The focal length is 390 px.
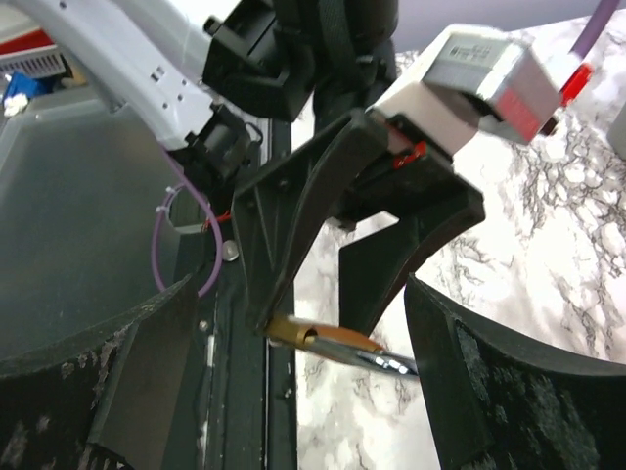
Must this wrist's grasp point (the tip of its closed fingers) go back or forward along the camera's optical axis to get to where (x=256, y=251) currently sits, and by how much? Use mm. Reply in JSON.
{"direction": "forward", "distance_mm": 68}

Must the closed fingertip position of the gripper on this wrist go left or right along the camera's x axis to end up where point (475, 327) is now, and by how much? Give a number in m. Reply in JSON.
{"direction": "right", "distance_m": 0.045}

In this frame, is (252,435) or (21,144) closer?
(252,435)

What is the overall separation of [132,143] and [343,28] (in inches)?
22.13

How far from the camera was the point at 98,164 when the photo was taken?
0.648 metres

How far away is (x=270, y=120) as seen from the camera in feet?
2.039

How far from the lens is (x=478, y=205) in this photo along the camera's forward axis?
217mm

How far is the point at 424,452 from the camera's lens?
36.1 centimetres

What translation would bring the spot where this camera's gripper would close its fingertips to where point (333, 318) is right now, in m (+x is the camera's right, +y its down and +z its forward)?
(0.026, 0.074, 0.293)

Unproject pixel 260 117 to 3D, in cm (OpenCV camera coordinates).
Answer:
(-4.2, -9.2, 29.4)

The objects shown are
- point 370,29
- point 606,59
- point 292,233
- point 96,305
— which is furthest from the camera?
point 606,59

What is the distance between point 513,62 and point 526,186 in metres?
0.388

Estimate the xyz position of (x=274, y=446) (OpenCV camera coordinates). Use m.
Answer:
(-0.042, 0.214, 0.389)

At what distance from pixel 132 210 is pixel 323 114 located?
0.448 metres

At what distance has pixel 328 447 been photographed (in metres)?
0.379

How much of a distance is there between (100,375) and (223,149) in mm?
382

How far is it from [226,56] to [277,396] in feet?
1.091

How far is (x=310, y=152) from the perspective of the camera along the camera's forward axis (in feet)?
0.605

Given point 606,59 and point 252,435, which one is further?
point 606,59

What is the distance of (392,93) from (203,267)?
0.390 metres

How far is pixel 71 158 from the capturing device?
0.670 m

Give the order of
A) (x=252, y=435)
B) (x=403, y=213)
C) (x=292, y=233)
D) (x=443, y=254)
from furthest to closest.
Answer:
(x=443, y=254), (x=252, y=435), (x=403, y=213), (x=292, y=233)

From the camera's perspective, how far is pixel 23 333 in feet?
1.677

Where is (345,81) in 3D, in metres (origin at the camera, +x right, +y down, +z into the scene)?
(0.018, -0.092, 0.228)

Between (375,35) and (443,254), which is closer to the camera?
(375,35)

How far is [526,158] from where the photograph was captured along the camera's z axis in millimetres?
494

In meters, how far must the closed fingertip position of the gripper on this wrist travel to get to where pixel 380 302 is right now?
0.097
